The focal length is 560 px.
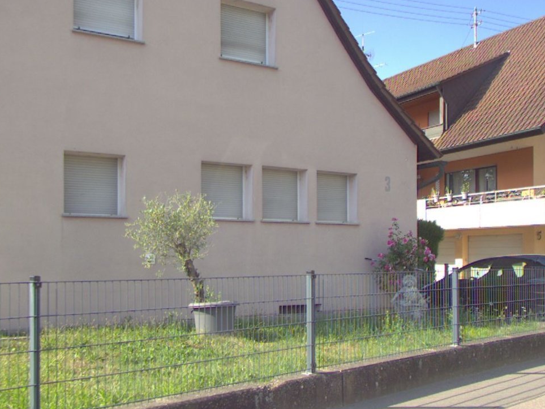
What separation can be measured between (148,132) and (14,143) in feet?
6.95

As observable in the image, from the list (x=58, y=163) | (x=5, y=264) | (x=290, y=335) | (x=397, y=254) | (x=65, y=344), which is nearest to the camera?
(x=65, y=344)

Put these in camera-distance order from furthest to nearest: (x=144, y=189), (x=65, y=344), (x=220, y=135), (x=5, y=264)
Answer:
(x=220, y=135) → (x=144, y=189) → (x=5, y=264) → (x=65, y=344)

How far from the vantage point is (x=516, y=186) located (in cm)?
2184

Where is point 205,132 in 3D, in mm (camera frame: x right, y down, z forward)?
(-1183, -1200, 9765)

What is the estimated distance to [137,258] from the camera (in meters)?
8.93

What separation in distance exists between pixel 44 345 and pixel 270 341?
2.84 m

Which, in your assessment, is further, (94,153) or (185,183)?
(185,183)

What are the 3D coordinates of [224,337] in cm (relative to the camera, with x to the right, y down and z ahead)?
(-62, 162, 704)

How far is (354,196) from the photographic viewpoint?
11.7 meters

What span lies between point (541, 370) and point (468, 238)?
1626 cm

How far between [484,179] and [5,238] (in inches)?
781

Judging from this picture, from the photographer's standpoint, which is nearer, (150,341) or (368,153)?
(150,341)

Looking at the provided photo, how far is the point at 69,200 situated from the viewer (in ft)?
28.5

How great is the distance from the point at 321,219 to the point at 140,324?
177 inches

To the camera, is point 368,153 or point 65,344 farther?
point 368,153

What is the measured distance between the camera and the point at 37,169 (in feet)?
26.8

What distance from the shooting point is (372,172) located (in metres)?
11.8

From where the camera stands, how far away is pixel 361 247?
11.5 meters

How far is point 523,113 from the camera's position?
2014 centimetres

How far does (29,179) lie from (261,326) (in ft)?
13.4

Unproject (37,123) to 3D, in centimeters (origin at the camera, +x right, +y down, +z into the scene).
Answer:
(-355, -118, 824)

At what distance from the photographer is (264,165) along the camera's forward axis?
34.0ft
